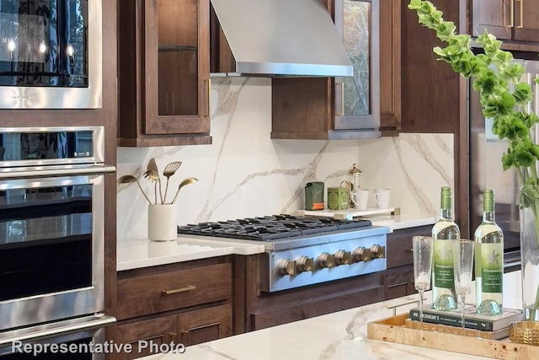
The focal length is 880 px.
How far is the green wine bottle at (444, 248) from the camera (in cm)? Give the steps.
Endpoints: (446, 186), (446, 310)
True size ≈ 28.5 cm
Apparent size = 310 − 186 = 124 px
Depth = focal length × true size ÷ apparent size = 880 × 28.5 ÷ 124 = 202.3 cm
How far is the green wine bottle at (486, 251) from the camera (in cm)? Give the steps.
Endpoints: (489, 189), (488, 315)
True size ≈ 28.6 cm
Apparent size = √((489 − 488)² + (315 − 189)²) = 126 px
Depth = focal length × true size ÷ apparent size = 880 × 28.6 ÷ 126 = 199.7 cm
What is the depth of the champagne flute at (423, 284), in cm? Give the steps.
Endpoints: (422, 235), (422, 321)
True size ≈ 19.4 cm
Apparent size = 321 − 235 = 86 px
Depth = focal length × true size ÷ apparent size = 880 × 19.4 ÷ 86 = 198.5 cm
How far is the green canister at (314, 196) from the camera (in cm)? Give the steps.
Endpoints: (314, 181), (314, 210)
True size ≈ 15.3 cm
Apparent size = 210 − 181 = 29 px
Depth = focal length × true size ÷ apparent size = 880 × 15.3 ÷ 29 = 464.3 cm
